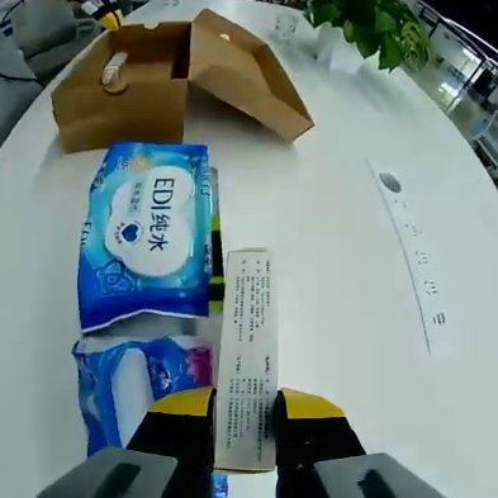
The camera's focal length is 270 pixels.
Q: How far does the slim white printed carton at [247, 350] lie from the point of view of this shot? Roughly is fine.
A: about 12 centimeters
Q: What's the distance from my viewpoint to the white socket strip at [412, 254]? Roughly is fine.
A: about 30 centimeters
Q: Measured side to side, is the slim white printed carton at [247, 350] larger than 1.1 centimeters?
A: yes
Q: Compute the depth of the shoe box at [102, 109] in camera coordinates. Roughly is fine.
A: about 22 centimeters
